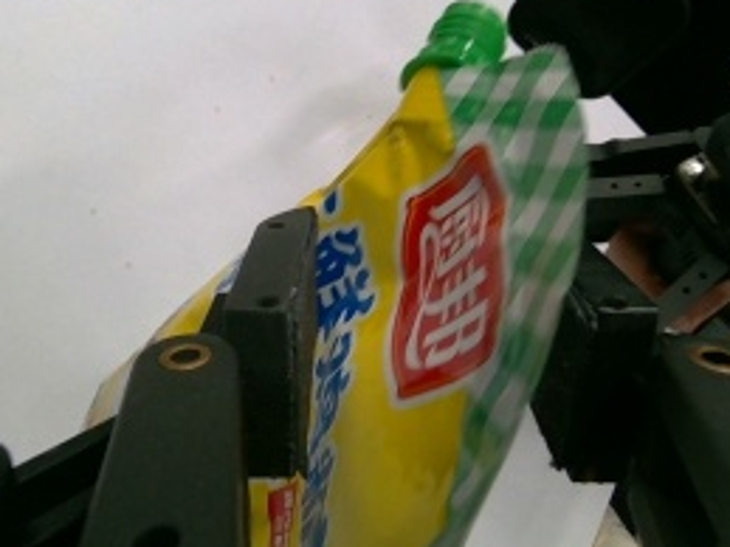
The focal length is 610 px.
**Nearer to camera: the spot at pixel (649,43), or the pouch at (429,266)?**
pouch at (429,266)

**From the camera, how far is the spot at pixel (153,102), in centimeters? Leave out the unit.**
30.5

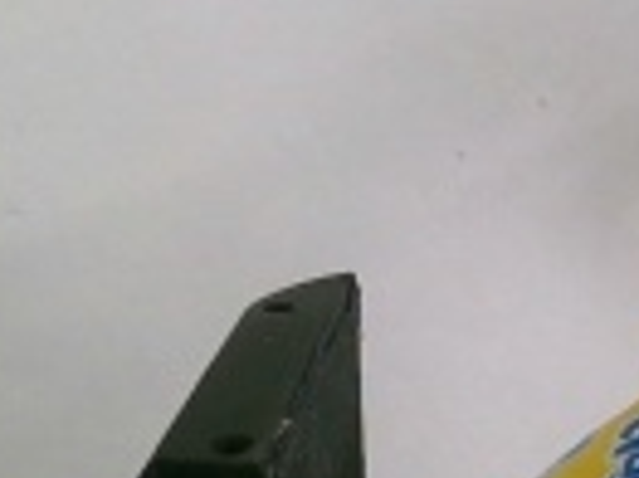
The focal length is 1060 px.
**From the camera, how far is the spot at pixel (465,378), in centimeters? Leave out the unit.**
29.4

